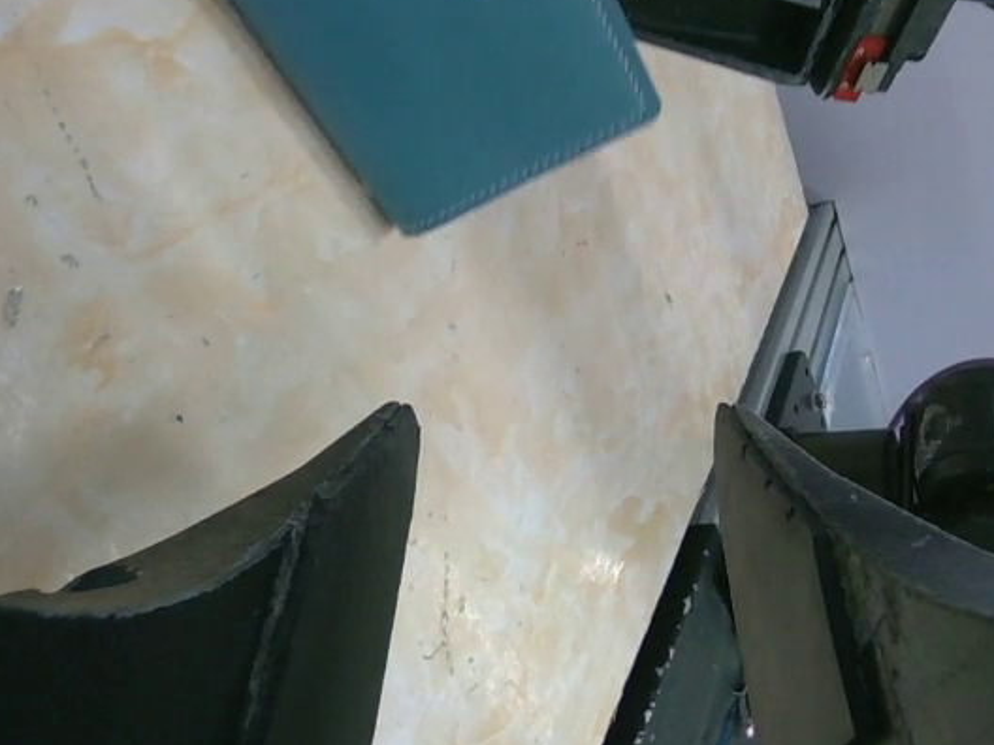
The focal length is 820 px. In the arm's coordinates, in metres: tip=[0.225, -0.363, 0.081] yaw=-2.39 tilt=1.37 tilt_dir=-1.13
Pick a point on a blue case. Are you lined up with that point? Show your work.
Blue case: at (464, 83)
Spot straight below the gripper: (307, 457)
Offset right in the picture: about -0.003 m
Offset up in the picture: about 0.082 m
Picture right, in the arm's axes = (cos(yaw), sin(yaw)) = (cos(-2.39), sin(-2.39)) = (-0.731, -0.683)
Picture up, in the arm's axes = (-sin(yaw), cos(yaw)) = (0.683, -0.731)
Move = offset right * picture right + offset up * picture up = -0.003 * (-0.731, -0.683) + 0.082 * (0.683, -0.731) = (0.058, -0.058) m
Goal = tip + move = (0.225, -0.363) + (0.058, -0.058) = (0.283, -0.421) m
Length of the move = sqrt(0.058^2 + (-0.058)^2) = 0.082 m
Lined up (within 0.02 m)? 0.082 >= 0.02, so no
